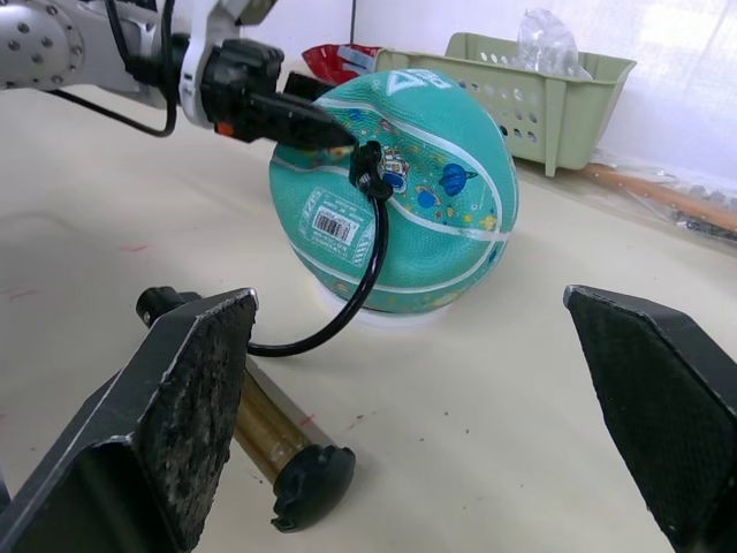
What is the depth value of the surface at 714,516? About 61 mm from the camera.
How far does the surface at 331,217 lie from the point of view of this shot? Depth: 283 mm.
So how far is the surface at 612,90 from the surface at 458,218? About 350 mm.
